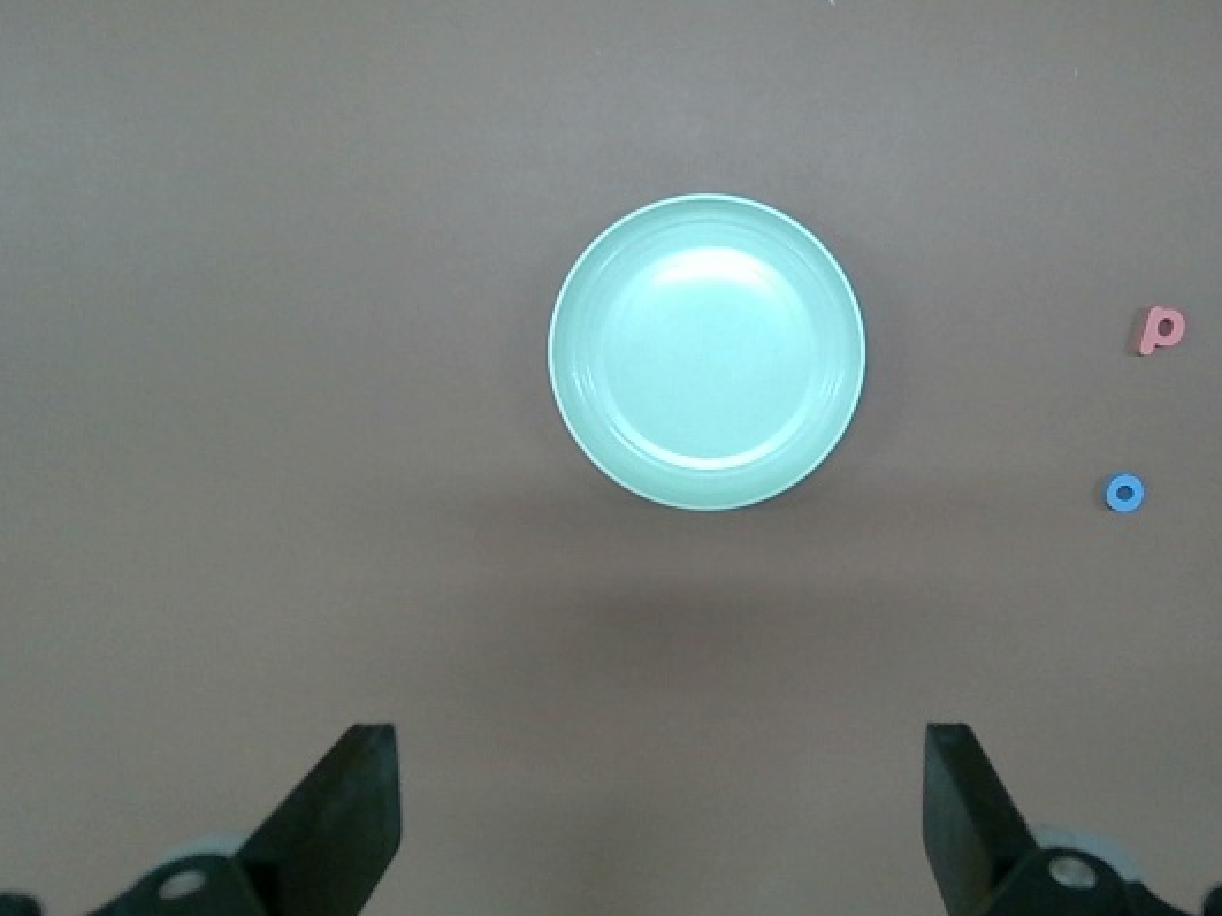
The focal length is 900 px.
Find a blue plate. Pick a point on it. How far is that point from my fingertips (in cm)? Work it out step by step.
Where the fingertips would meet: at (664, 743), depth ~ 16.4 cm
Blue plate: at (705, 327), depth ~ 57.3 cm
Forward = object depth - fingertip depth = 57.3 - 16.4 = 40.9 cm
Right of the fingertips ~ 0.1 cm
Down from the fingertips ~ -11.2 cm
Total distance = sqrt(forward**2 + right**2 + down**2) = sqrt(40.9**2 + 0.1**2 + (-11.2)**2) = 42.4 cm
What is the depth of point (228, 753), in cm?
61.6
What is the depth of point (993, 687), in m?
0.61
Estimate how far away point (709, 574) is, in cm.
60.0
